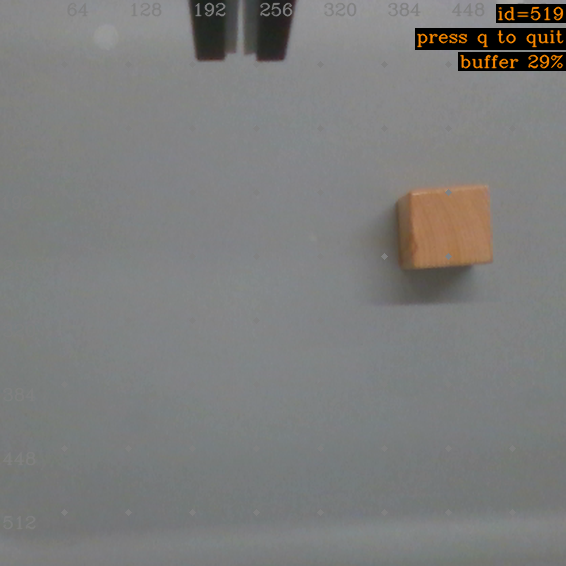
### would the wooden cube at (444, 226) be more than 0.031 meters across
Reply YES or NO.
YES.

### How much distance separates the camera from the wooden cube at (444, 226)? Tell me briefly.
0.463 meters.

